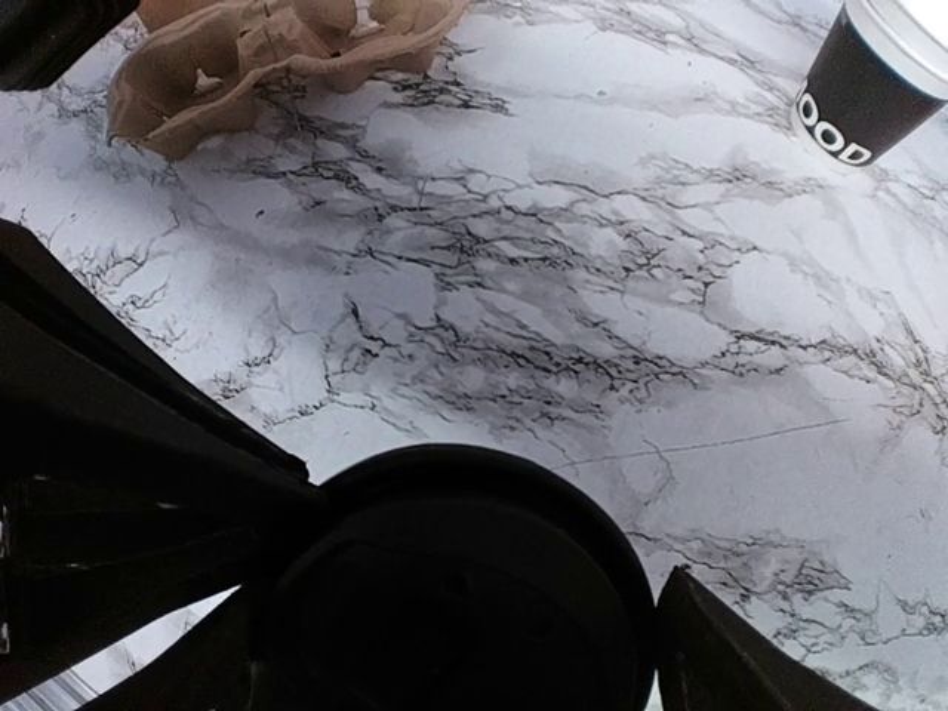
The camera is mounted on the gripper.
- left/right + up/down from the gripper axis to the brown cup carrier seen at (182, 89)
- 6.9 inches left / 4.8 inches up
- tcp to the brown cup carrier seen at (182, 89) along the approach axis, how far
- 9.7 inches
